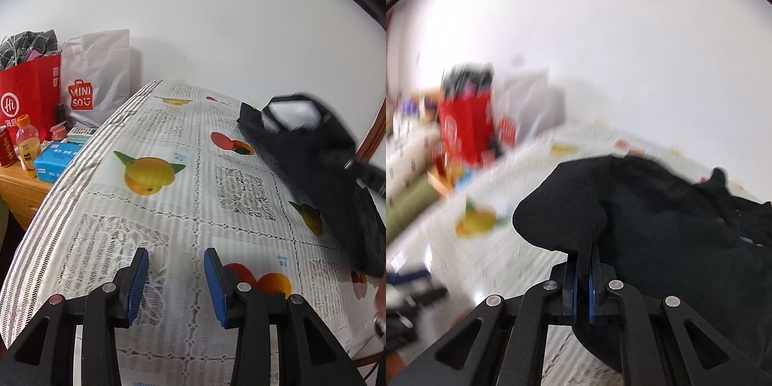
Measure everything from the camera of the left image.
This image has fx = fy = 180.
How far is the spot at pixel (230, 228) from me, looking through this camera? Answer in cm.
16.3 cm.

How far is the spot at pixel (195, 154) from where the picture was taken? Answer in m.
0.229 m.

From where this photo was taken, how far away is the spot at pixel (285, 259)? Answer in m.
0.157 m.

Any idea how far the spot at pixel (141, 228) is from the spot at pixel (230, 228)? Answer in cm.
8.0 cm.

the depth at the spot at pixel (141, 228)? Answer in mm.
133 mm.

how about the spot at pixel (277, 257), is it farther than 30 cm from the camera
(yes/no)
No.

